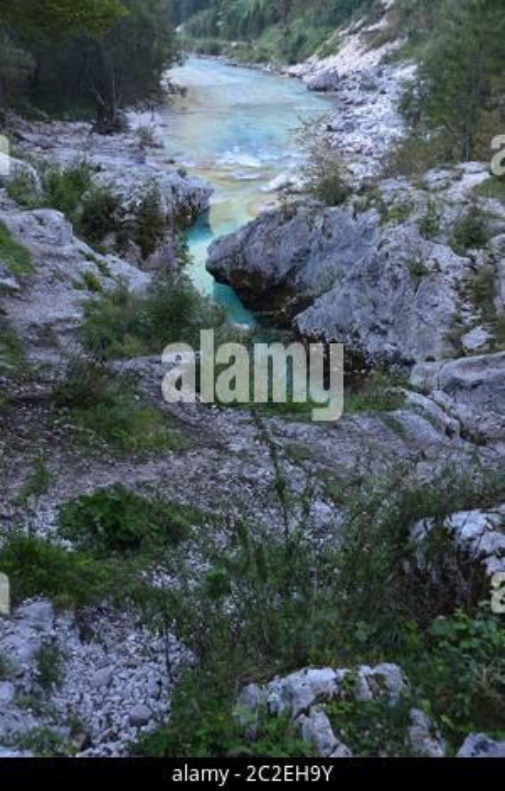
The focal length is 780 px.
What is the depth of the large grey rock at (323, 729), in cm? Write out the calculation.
Endpoints: (311, 708), (344, 757)
Physical size ≈ 28.7 cm
Size in pixels = √((344 − 311)² + (757 − 708)²) = 59 px
Depth = focal length × physical size ÷ size in pixels = 780 × 28.7 ÷ 59 = 379.4 cm
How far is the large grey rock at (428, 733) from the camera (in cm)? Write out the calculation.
Endpoints: (419, 708), (419, 755)
Physical size ≈ 22.4 cm
Size in pixels = 755 − 708 = 47 px
Depth = focal length × physical size ÷ size in pixels = 780 × 22.4 ÷ 47 = 371.7 cm
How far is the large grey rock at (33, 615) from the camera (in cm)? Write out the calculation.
Endpoints: (12, 616), (54, 616)
Physical size ≈ 28.3 cm
Size in pixels = 54 − 12 = 42 px
Depth = focal length × physical size ÷ size in pixels = 780 × 28.3 ÷ 42 = 525.6 cm
